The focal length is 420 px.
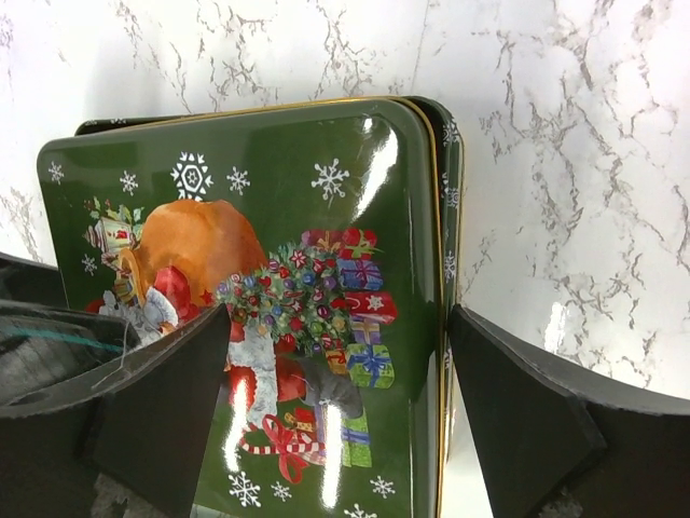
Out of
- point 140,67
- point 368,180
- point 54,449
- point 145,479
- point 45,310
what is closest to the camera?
point 54,449

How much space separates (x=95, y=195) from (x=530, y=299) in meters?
0.190

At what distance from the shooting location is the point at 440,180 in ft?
0.436

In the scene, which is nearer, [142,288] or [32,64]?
[142,288]

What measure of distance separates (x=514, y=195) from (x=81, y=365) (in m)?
0.185

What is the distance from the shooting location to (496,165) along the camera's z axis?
18.1 centimetres

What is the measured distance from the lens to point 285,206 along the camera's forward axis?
0.460ft

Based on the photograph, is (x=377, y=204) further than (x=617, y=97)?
No

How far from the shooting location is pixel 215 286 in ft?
0.513

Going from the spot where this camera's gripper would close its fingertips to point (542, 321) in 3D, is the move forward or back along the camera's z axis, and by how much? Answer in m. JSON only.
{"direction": "forward", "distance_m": 0.034}

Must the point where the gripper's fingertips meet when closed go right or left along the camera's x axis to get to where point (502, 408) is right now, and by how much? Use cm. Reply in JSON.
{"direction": "right", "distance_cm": 4.1}

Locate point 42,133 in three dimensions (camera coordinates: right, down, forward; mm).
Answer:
(-197, -83, 273)

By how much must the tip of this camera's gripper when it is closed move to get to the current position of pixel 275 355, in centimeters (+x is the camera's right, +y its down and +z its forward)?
(-2.2, 1.4, 0.3)

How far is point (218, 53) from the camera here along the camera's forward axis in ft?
0.722

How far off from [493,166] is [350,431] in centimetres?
12.3

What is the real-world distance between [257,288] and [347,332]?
0.118 feet

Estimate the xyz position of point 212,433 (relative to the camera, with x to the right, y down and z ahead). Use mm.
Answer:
(-53, 70, 171)

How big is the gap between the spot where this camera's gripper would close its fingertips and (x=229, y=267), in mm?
43

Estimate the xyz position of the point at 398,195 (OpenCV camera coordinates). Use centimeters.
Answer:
(1.7, -1.9, 12.7)

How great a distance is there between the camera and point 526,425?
89mm

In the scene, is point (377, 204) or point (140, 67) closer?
point (377, 204)

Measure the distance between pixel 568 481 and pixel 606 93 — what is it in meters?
0.152

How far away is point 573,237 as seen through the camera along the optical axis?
175mm

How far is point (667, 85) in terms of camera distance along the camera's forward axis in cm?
15.7

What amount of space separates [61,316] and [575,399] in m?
0.163

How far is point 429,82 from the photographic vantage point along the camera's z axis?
0.186 m

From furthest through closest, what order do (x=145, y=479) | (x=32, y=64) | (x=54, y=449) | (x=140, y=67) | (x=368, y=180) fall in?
1. (x=32, y=64)
2. (x=140, y=67)
3. (x=368, y=180)
4. (x=145, y=479)
5. (x=54, y=449)
